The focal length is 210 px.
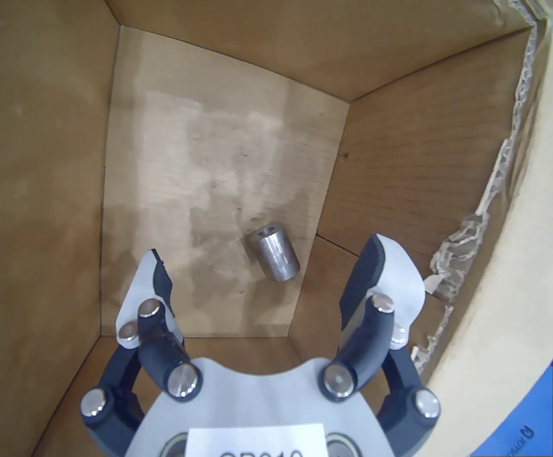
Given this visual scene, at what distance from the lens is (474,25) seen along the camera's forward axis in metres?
0.094

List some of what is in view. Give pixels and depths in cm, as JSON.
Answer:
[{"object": "metal cylinder", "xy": [274, 255], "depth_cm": 20.3}]

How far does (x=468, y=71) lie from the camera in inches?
4.42

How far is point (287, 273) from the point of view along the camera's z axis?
209mm

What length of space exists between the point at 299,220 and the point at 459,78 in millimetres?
172

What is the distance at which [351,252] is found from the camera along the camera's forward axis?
196 millimetres

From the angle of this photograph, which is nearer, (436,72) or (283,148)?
(436,72)

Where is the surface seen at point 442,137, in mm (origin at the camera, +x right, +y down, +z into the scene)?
(112, -59, 128)

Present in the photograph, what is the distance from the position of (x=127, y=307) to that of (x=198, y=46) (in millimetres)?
203

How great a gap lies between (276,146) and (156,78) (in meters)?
0.117

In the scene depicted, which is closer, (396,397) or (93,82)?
(396,397)

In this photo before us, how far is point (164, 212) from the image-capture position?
0.195 meters

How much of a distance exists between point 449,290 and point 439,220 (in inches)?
1.64

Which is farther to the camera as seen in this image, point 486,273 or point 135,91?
point 135,91

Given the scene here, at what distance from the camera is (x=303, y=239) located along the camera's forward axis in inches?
9.72

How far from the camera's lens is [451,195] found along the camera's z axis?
0.396ft

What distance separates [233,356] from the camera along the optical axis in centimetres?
22.7

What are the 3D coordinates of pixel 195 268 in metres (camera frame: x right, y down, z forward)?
(-0.077, 0.042, 0.218)
